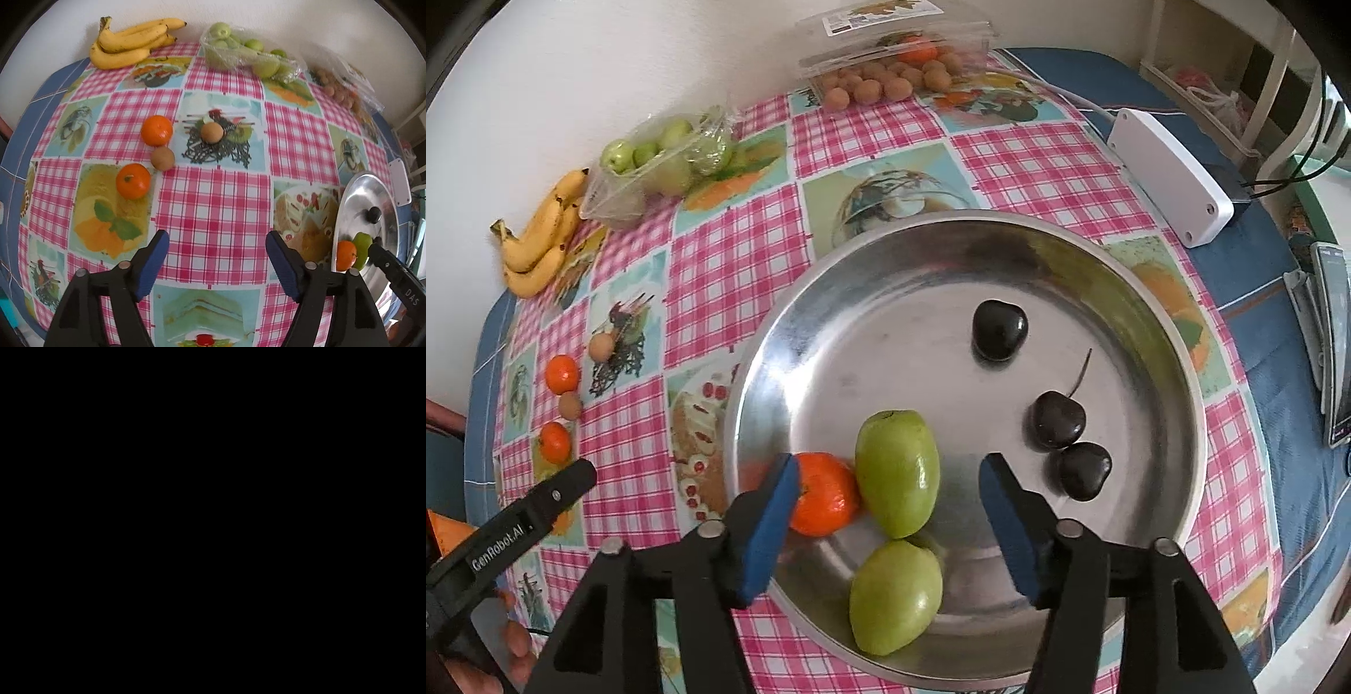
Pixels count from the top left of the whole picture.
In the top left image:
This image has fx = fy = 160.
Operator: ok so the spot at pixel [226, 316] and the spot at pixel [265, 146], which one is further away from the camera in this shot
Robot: That's the spot at pixel [265, 146].
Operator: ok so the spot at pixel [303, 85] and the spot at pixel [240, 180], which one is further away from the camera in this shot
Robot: That's the spot at pixel [303, 85].
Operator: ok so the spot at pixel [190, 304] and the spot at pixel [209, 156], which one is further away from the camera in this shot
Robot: That's the spot at pixel [209, 156].
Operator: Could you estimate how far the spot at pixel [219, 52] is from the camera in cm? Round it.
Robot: 18 cm from the camera.
